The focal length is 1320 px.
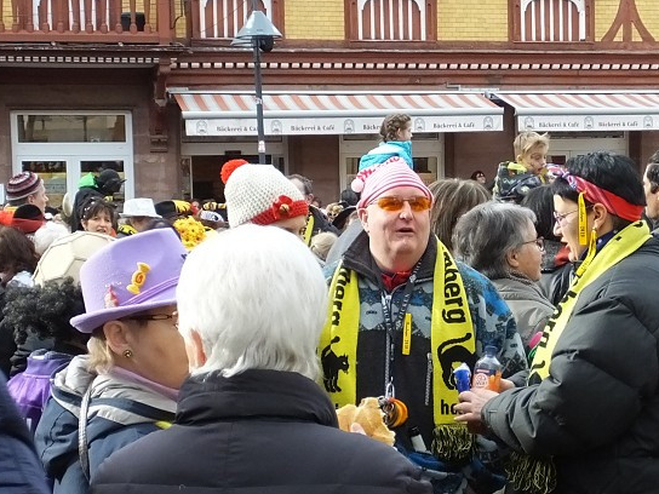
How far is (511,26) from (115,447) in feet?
64.7

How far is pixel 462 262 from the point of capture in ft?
17.2

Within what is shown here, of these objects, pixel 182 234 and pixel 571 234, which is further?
pixel 182 234

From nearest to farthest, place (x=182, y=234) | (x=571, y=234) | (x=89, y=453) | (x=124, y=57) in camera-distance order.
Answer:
(x=89, y=453)
(x=571, y=234)
(x=182, y=234)
(x=124, y=57)

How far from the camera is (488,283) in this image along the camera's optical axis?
4.48m

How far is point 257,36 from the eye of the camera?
12063 mm

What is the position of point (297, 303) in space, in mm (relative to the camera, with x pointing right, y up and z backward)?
(-60, -107, -2494)

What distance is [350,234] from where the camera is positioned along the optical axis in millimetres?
4607

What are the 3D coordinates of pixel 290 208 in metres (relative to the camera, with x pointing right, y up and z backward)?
(-0.16, 0.15, -5.42)

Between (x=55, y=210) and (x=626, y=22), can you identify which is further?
(x=626, y=22)

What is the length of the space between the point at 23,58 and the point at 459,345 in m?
16.4

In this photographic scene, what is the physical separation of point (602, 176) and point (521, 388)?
0.72 metres

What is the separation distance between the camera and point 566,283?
614cm

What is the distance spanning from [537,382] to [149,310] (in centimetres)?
140

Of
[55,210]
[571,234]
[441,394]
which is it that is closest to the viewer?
[441,394]

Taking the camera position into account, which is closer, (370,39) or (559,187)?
(559,187)

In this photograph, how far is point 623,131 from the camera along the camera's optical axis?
22.4 metres

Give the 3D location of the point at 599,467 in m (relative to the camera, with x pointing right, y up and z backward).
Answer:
(0.80, -0.65, -3.82)

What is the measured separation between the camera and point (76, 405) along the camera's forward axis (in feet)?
10.2

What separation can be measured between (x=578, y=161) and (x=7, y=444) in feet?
10.0

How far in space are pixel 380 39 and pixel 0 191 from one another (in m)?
6.74

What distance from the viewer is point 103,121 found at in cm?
2080

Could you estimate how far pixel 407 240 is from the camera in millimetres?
4252
